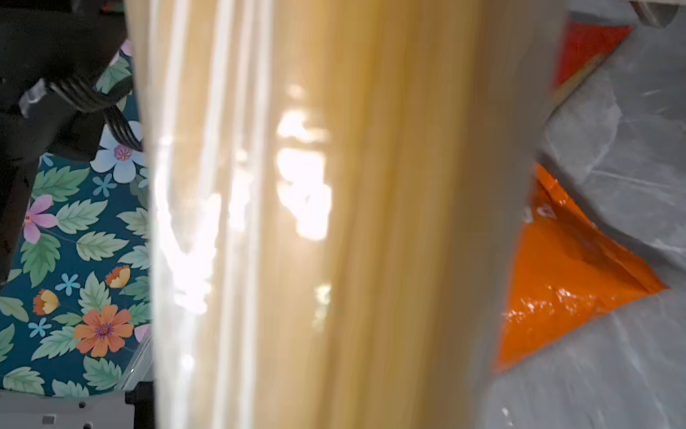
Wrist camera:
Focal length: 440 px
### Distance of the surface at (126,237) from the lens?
655 mm

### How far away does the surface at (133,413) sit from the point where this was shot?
390 mm

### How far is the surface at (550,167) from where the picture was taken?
378 mm

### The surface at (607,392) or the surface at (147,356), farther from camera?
the surface at (147,356)

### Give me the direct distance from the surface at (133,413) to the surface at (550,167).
399 mm

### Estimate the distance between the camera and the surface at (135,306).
707 mm

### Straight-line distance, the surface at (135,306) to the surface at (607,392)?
635 mm

